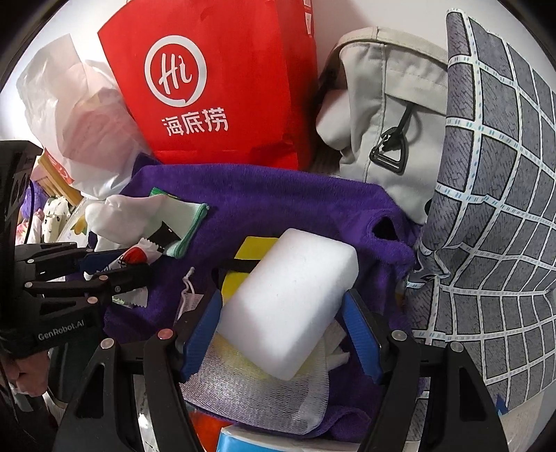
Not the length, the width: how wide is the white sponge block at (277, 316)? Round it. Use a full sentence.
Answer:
In reality, the white sponge block at (277, 316) is 5 cm wide.
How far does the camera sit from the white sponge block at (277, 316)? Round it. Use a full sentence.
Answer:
The scene depth at the white sponge block at (277, 316) is 10 cm.
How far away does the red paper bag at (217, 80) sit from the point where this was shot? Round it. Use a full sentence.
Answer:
The red paper bag at (217, 80) sits 15 cm from the camera.
